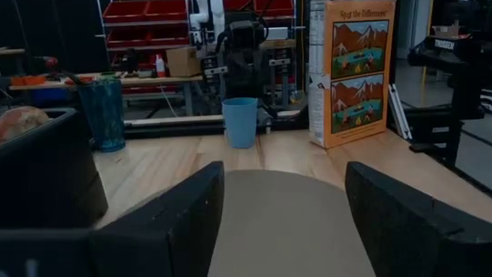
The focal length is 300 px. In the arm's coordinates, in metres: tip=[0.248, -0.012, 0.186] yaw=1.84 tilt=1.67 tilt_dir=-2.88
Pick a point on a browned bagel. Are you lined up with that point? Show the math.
Browned bagel: at (15, 123)
Spot straight below the gripper: below the image
Gap right in the image ≈ -0.289 m
Gap up in the image ≈ 0.215 m
Image right, in the arm's axes = (cos(yaw), sin(yaw)) = (cos(1.84), sin(1.84)) = (-0.266, 0.964)
Image up, in the arm's axes = (-sin(yaw), cos(yaw)) = (-0.964, -0.266)
Move = gap right × image right + gap up × image up = -0.289 × (-0.266, 0.964) + 0.215 × (-0.964, -0.266) = (-0.130, -0.336) m
Target = tip + move = (0.248, -0.012) + (-0.130, -0.336) = (0.118, -0.348) m
Distance to move = √((-0.130)² + (-0.336)²) = 0.360 m
Lined up (within 0.02 m)? 0.360 ≥ 0.02, so no
